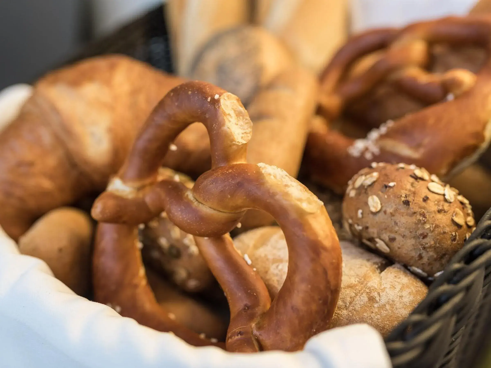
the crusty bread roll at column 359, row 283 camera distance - 277 mm
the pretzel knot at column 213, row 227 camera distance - 265 mm
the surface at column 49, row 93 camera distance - 346 mm
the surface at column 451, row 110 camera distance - 328 mm
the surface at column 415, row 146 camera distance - 330 mm
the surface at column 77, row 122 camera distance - 340 mm
